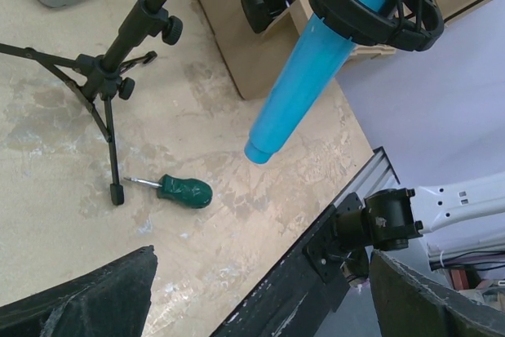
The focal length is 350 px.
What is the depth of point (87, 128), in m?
0.36
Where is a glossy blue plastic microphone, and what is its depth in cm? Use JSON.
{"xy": [323, 48], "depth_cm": 21.7}
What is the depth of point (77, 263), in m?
0.32
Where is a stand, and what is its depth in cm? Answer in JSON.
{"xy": [148, 20], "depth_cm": 25.7}
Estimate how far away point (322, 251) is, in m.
0.55
